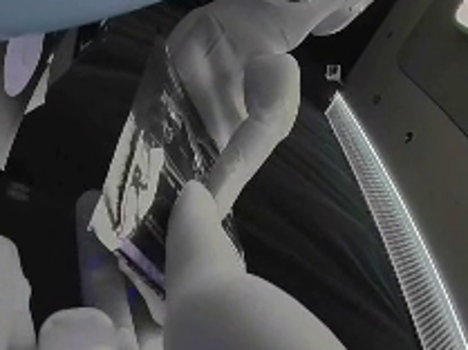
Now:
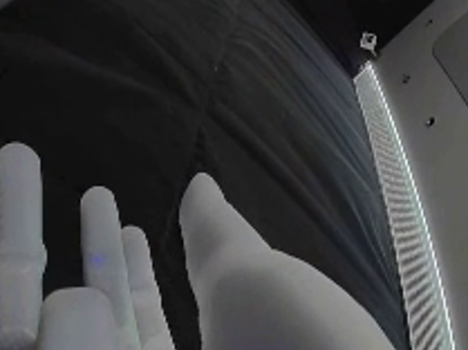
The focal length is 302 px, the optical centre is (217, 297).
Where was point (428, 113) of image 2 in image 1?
[405, 129]
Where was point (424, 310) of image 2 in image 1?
[435, 327]
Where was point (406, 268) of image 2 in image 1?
[410, 290]
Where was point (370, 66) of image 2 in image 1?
[339, 95]
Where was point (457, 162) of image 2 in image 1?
[443, 170]
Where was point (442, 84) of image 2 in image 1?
[412, 93]
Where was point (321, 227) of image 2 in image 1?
[320, 291]
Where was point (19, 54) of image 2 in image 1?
out of view
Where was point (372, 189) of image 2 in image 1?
[364, 223]
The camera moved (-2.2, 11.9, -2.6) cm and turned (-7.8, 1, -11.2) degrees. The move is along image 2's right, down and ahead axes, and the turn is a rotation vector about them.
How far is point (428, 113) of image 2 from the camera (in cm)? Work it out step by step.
Same point in image 1: (405, 129)
Lens distortion: too large to triangulate
Depth by eye ≈ 156.4 cm
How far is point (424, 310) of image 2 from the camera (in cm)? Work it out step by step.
Same point in image 1: (435, 327)
Lens distortion: too large to triangulate
Depth by eye ≈ 133.1 cm
